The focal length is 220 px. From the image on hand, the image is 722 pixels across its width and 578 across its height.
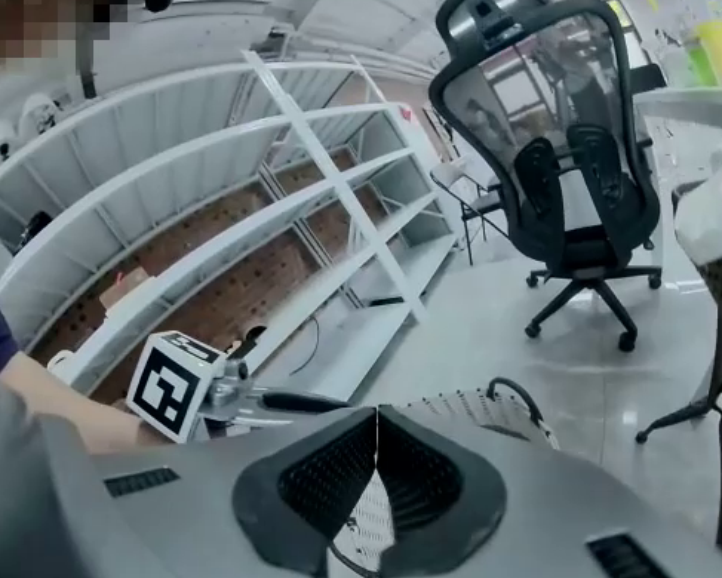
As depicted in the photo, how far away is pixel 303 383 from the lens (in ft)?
4.07

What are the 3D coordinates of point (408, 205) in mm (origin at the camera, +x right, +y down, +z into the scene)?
(414, -748, 1893)

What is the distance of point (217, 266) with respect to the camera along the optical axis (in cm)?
118.4

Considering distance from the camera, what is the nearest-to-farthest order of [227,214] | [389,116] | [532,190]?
1. [532,190]
2. [227,214]
3. [389,116]

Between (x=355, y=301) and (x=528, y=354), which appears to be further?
(x=355, y=301)

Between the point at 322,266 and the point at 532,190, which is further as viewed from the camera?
the point at 322,266

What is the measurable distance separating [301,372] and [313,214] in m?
1.19

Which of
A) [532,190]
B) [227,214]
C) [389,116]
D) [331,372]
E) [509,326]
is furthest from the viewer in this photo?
[389,116]

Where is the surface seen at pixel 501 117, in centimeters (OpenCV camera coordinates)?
(35.3, -44.8, 43.1)

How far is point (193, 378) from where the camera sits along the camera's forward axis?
13.8 centimetres

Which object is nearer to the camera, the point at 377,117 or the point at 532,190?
the point at 532,190

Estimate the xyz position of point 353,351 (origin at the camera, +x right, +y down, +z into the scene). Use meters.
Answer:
(-0.044, 0.354, 1.228)

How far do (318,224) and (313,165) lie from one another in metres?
0.56

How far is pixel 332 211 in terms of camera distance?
1.86m

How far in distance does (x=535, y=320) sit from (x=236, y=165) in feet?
5.53

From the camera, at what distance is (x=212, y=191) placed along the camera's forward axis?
1200 mm

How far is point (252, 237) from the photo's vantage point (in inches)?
46.84

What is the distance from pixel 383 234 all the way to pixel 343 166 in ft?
3.49

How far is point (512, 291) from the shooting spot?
3.564 ft

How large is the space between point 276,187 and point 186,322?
3.485 ft

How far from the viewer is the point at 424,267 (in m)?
1.63

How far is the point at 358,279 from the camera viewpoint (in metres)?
1.90

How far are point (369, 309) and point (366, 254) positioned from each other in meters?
0.52
